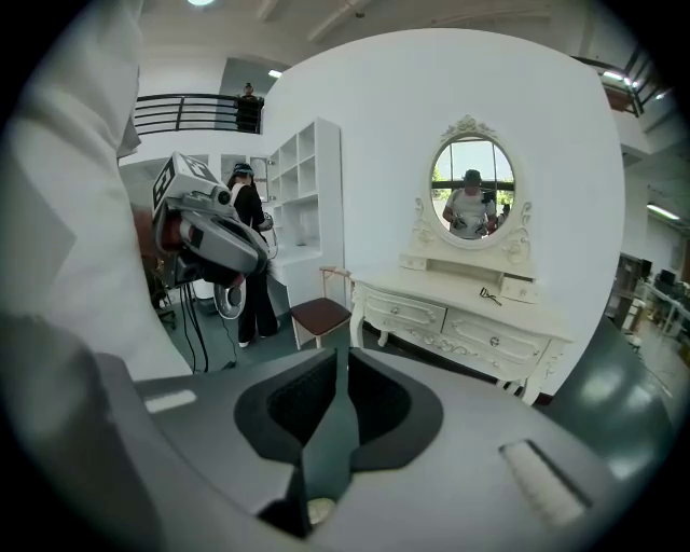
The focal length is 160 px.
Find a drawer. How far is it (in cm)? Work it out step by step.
Position in the image: (403, 311)
Opposite edges: (364, 301), (444, 321)
Size in the image = √((444 - 364)² + (321 - 301)²) = 82 px
Physical size ≈ 37.7 cm
Distance = focal length × physical size / size in the image = 160 × 37.7 / 82 = 73.6 cm
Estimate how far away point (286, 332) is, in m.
1.508
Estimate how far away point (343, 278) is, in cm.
159.2
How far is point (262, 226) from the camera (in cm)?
107.6
